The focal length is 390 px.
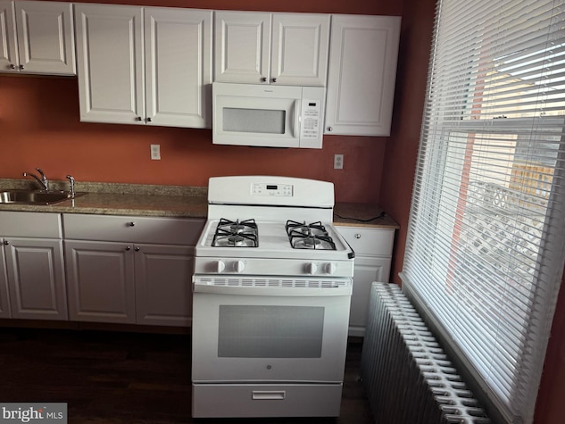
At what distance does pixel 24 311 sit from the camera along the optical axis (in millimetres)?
2446

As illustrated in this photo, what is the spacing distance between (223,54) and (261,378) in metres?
1.81

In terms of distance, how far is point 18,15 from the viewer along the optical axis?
7.50ft

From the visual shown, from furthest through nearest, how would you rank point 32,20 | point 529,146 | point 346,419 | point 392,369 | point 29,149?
1. point 29,149
2. point 32,20
3. point 346,419
4. point 392,369
5. point 529,146

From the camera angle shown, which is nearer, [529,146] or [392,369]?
[529,146]

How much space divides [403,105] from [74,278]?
2.30m

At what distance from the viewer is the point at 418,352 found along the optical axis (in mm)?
1446

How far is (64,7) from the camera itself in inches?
89.3

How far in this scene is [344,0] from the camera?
2.53 metres

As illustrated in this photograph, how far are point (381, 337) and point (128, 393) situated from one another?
4.39ft

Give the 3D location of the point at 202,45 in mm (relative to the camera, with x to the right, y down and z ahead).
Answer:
(-480, -992, 2304)

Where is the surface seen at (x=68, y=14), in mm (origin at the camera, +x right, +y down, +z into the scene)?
(-1262, -1163, 2274)

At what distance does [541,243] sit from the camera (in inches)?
39.7

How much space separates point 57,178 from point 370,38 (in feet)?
7.68

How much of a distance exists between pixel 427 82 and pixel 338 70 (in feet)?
1.94

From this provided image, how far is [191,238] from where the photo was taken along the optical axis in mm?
2341

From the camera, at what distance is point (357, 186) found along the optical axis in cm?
283

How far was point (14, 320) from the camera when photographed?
253 cm

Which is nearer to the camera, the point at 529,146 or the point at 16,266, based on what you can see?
the point at 529,146

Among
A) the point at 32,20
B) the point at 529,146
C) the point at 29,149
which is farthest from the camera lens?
the point at 29,149

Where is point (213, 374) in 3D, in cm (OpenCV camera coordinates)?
(-31, 74, 176)

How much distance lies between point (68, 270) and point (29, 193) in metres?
0.74
